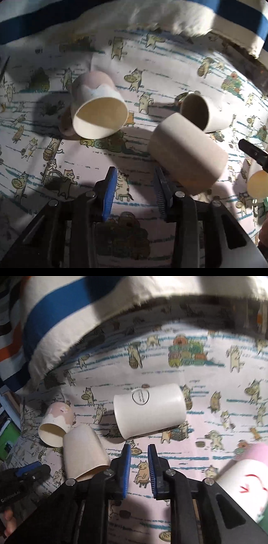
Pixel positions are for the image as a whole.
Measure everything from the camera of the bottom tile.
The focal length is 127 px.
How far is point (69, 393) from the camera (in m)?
0.33
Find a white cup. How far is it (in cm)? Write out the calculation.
Pixel: (149, 410)
Edges: (115, 418), (185, 401)
Size in pixels = √((185 - 115)² + (418 - 401)²) = 72 px
Physical size ≈ 11.0 cm
Distance = focal length · physical size / size in pixels = 127 · 11.0 / 72 = 19.4 cm
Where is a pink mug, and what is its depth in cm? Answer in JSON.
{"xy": [56, 424], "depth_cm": 22.8}
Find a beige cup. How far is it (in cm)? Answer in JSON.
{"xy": [83, 451], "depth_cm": 15.2}
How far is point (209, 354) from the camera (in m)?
0.18
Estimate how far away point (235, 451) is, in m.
0.16
